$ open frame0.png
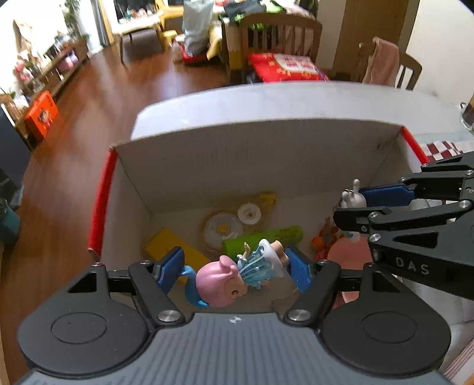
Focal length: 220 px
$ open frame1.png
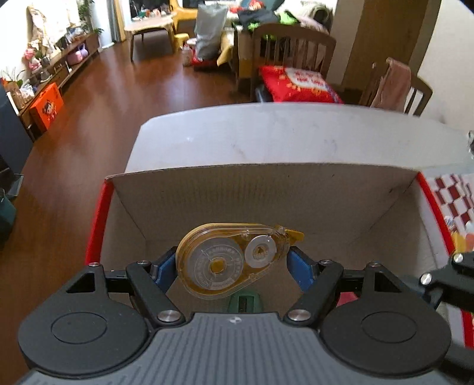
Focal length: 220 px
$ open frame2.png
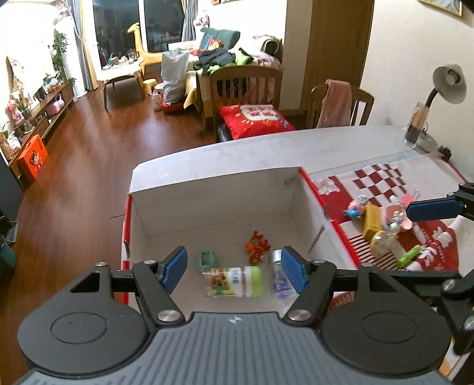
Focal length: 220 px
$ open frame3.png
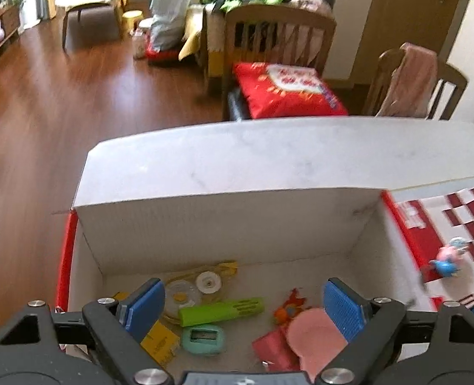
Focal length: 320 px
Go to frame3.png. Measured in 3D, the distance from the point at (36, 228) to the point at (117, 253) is 1183 millimetres.
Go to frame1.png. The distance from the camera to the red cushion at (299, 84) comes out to 820 millimetres.
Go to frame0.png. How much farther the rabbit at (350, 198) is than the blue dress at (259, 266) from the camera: 27 millimetres.
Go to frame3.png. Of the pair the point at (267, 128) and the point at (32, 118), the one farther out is the point at (32, 118).
